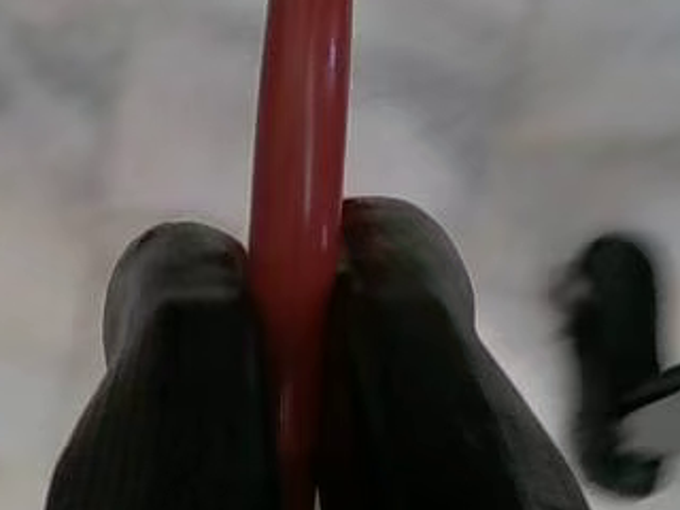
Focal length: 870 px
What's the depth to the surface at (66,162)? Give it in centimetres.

That's 61 centimetres.

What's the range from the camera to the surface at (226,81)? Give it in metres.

It's roughly 0.61 metres from the lens.

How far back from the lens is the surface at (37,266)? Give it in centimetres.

I'd say 61 centimetres.

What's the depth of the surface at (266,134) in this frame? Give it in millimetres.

About 83 millimetres.

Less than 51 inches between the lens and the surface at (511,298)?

yes

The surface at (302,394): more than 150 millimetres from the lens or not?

no

